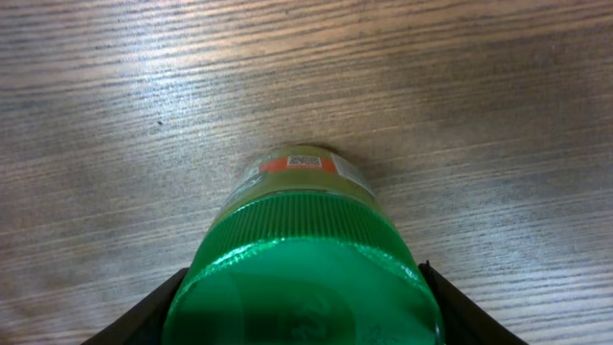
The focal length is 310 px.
Length of the straight line joining the surface at (496,241) and the surface at (455,136) in m? Number only. 0.064
Which sits closer to the camera, the surface at (343,258) or the surface at (132,208), in this frame? surface at (343,258)
Which one is farther, camera-wise: the surface at (496,241) or the surface at (351,214)? surface at (496,241)
how far away is the surface at (308,132) from the camera in this shot
Use m. Number only. 0.142
I want the one farther from the camera, the surface at (455,136) or the surface at (377,285). surface at (455,136)
